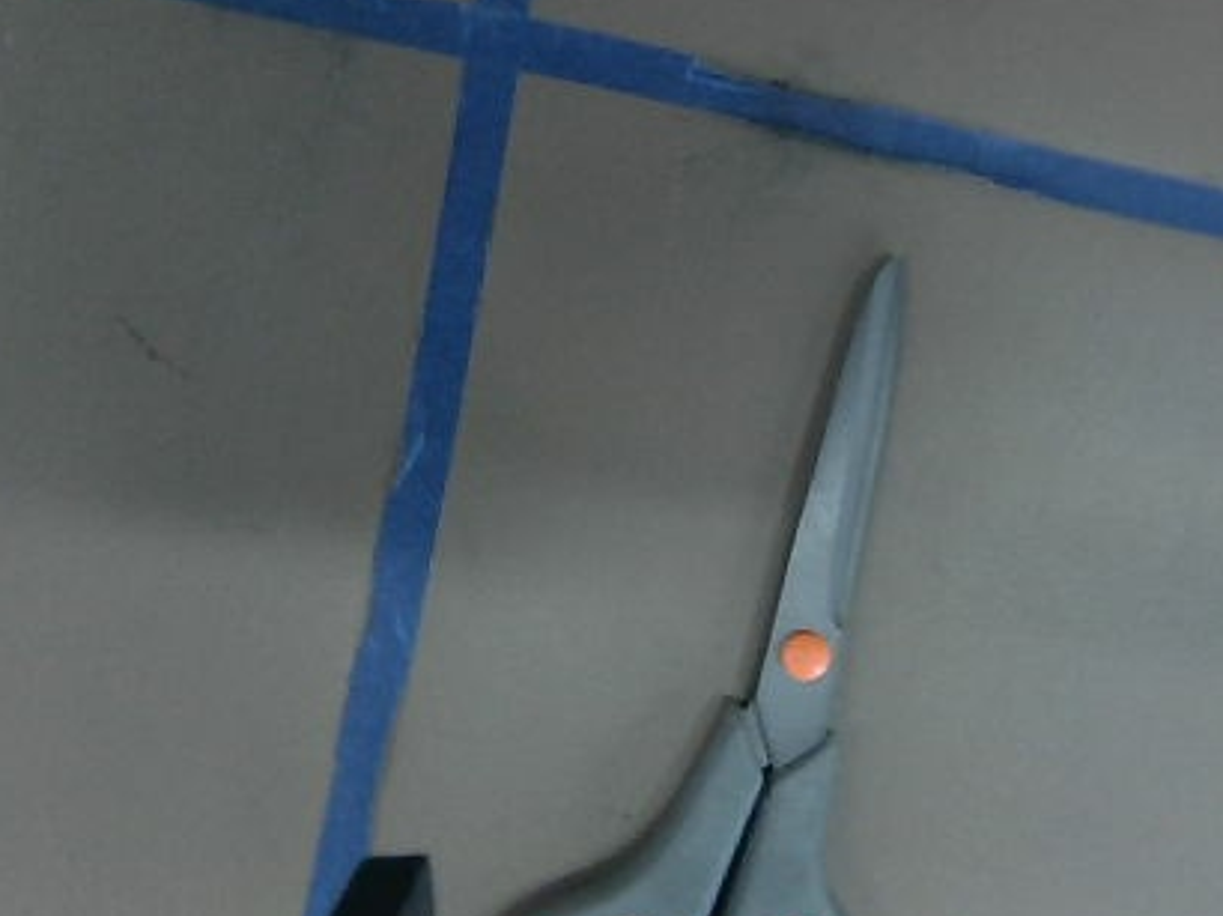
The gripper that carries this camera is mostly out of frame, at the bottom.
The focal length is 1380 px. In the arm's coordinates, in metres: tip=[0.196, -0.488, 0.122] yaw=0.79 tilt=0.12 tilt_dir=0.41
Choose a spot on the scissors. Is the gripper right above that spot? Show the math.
Scissors: at (720, 878)
Where the gripper would land: (733, 585)
Gap right in the picture ≈ -0.003 m
Gap up in the picture ≈ -0.062 m
Picture right, in the arm's axes = (cos(yaw), sin(yaw)) = (cos(0.79), sin(0.79)) = (0.704, 0.710)
Picture up, in the arm's axes = (-sin(yaw), cos(yaw)) = (-0.710, 0.704)
Move = gap right · picture right + gap up · picture up = -0.003 · (0.704, 0.710) + (-0.062) · (-0.710, 0.704) = (0.042, -0.046) m
New position = tip + move = (0.196, -0.488) + (0.042, -0.046) = (0.238, -0.534) m
Length of the move = √(0.042² + (-0.046)²) = 0.062 m
Lined up (within 0.02 m)? 0.062 ≥ 0.02, so no
